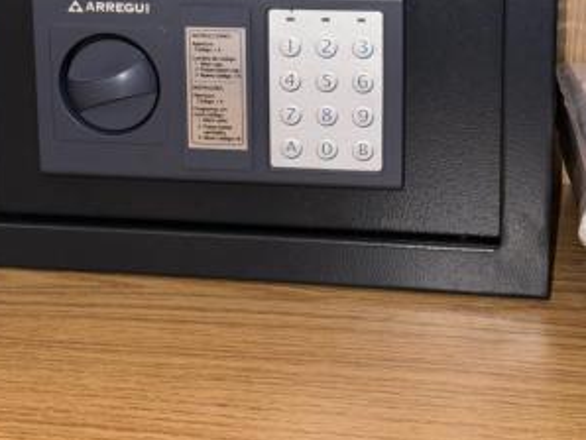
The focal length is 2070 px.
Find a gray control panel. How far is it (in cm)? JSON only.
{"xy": [219, 85], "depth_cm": 103.5}
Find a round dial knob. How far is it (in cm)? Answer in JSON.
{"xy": [111, 83], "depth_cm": 104.6}
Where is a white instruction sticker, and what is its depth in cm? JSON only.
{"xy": [217, 87], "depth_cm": 103.6}
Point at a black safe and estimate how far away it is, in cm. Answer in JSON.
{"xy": [250, 73], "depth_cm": 103.2}
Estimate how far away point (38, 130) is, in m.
1.063
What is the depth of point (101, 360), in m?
0.963
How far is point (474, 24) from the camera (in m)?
1.013
